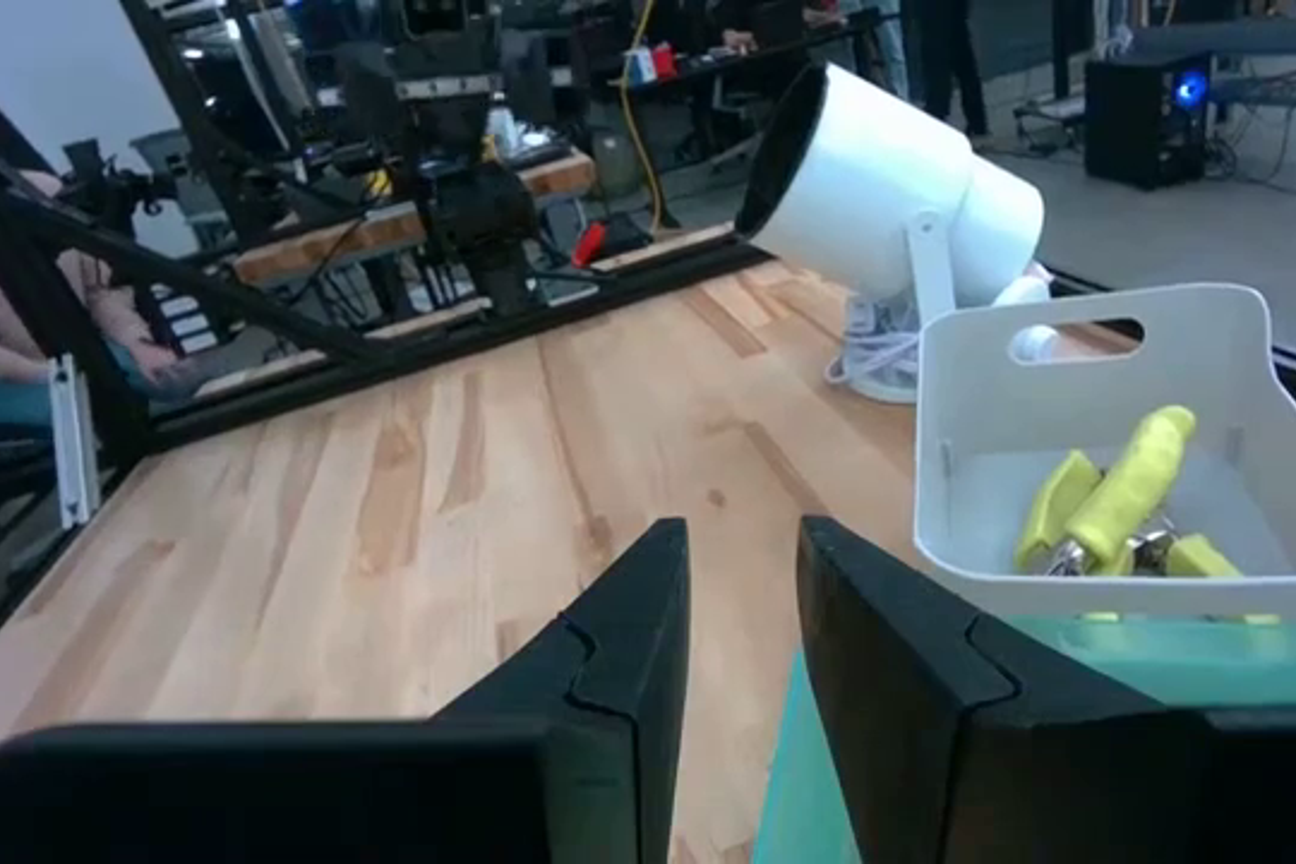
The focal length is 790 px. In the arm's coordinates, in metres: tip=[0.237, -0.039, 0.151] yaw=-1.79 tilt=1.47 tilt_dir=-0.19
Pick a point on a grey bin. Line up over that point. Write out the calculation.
Grey bin: pixel (1218, 382)
Going straight down, the gripper lands: below the image
Gap right in the image: about 0.196 m
Gap up in the image: about 0.220 m
Image right, in the arm's axes = (cos(yaw), sin(yaw)) = (cos(-1.79), sin(-1.79)) = (-0.217, -0.976)
Image up, in the arm's axes = (-sin(yaw), cos(yaw)) = (0.976, -0.217)
Move = gap right * image right + gap up * image up = 0.196 * (-0.217, -0.976) + 0.220 * (0.976, -0.217) = (0.172, -0.239) m
Goal = tip + move = (0.237, -0.039) + (0.172, -0.239) = (0.409, -0.278) m
Distance to move = sqrt(0.172^2 + (-0.239)^2) = 0.294 m
Already lined up (within 0.02 m)? 0.294 >= 0.02, so no
